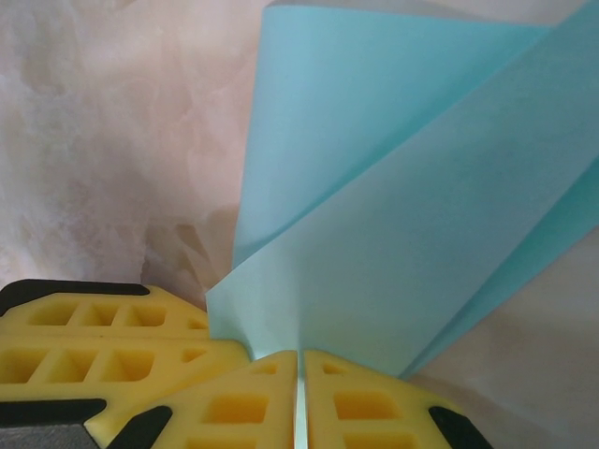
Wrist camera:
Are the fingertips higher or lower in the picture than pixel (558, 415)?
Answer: higher
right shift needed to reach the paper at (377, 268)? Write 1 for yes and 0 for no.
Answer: 1
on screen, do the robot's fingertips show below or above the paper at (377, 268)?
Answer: below
